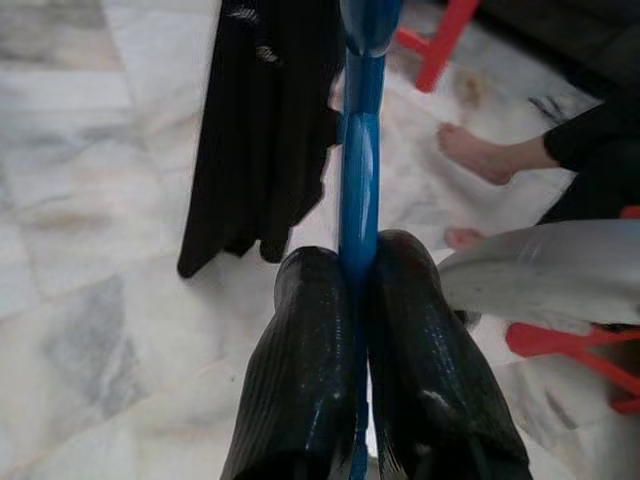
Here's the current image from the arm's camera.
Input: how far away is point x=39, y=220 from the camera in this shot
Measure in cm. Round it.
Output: 82 centimeters.
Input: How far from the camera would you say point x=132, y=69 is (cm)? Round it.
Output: 101 centimeters.
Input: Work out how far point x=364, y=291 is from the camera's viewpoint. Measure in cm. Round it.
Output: 9 centimeters.
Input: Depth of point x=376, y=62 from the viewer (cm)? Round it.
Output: 9 centimeters.
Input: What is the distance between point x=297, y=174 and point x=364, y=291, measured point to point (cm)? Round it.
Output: 43 centimeters.
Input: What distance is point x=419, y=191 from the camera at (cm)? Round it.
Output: 109 centimeters.
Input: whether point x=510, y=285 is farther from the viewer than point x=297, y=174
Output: No.
